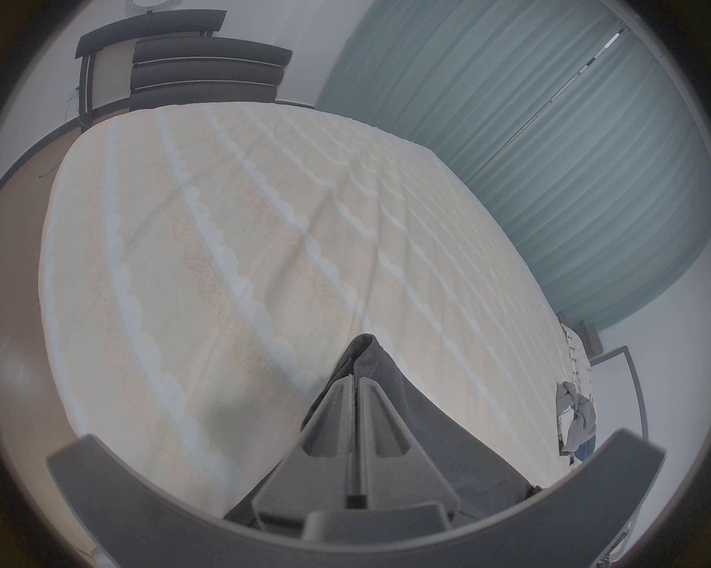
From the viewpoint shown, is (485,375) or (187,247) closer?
(187,247)

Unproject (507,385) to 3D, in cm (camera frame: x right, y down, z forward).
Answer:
(25.2, 16.7, 24.1)

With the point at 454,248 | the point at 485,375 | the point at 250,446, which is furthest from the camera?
the point at 454,248

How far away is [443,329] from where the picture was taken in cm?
21.8

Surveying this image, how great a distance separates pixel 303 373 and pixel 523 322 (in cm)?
56.3

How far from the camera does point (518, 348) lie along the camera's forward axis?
319 millimetres

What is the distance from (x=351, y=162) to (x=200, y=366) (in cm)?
36.5

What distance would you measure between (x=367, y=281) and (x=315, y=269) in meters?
0.053

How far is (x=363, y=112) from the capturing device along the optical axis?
1.352 metres

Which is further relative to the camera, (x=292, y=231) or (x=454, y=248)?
(x=454, y=248)

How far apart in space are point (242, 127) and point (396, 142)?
57.1cm

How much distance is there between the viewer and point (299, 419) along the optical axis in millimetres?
107

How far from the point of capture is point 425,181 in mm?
489

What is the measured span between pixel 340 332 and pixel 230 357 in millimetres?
83

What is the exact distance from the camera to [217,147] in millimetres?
180

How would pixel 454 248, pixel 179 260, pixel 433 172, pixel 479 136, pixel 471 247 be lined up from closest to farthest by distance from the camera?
pixel 179 260
pixel 454 248
pixel 471 247
pixel 433 172
pixel 479 136

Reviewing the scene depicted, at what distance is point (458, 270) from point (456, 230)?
15.3cm

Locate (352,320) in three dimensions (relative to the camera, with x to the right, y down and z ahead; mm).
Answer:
(-2, 31, 163)

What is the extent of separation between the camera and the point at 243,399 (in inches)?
3.82

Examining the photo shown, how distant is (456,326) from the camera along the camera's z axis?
0.235m

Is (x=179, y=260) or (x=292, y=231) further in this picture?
(x=292, y=231)

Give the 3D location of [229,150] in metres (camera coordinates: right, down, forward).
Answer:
(-0.159, -0.170, 0.187)

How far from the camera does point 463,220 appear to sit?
1.602ft
